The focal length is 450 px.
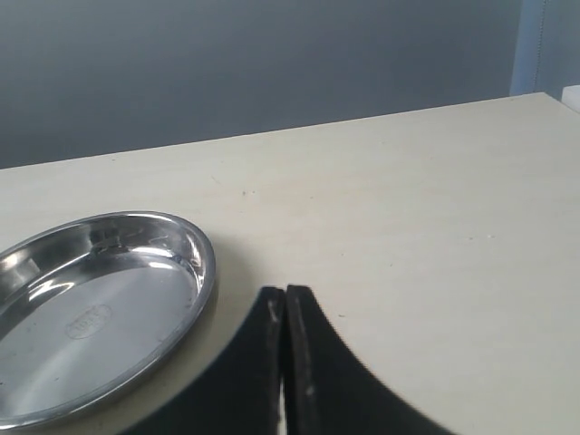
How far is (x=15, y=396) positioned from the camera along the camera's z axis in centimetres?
27.2

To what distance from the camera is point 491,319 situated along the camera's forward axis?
26.9 cm

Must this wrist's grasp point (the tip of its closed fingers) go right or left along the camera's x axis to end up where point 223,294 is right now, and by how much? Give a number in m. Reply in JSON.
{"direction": "left", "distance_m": 0.046}

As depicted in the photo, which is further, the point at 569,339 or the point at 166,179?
the point at 166,179

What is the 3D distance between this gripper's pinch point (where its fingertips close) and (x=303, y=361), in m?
0.041

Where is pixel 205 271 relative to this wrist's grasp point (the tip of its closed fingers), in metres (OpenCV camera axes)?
(-0.054, 0.017, 0.171)

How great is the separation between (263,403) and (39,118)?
67.9cm

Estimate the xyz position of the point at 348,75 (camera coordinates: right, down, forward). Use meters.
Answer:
(0.081, -0.166, 0.612)

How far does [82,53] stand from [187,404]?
62.0cm

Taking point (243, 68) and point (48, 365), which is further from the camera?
point (243, 68)

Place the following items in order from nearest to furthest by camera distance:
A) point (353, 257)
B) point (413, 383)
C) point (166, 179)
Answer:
point (413, 383) → point (353, 257) → point (166, 179)

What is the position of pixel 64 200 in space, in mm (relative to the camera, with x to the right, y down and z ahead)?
(-238, 4, 479)

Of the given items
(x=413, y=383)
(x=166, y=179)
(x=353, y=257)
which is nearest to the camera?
(x=413, y=383)

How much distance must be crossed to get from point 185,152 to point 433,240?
31.8 cm

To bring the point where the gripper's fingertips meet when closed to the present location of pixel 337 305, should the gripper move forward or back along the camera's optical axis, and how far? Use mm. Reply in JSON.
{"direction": "forward", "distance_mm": 172}

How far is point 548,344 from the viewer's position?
0.250m

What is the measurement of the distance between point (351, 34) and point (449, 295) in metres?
0.404

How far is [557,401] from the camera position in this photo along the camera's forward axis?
221 millimetres

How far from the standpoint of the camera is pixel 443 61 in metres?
0.605

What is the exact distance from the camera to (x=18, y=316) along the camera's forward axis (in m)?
0.330

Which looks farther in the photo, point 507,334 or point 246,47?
point 246,47

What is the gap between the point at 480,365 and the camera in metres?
0.244

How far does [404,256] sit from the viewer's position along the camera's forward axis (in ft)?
1.064

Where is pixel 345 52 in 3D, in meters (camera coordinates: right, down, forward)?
(0.076, -0.192, 0.595)

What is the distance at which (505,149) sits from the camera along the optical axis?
437 mm

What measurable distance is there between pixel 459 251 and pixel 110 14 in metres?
0.499

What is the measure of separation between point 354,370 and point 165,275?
0.286 meters
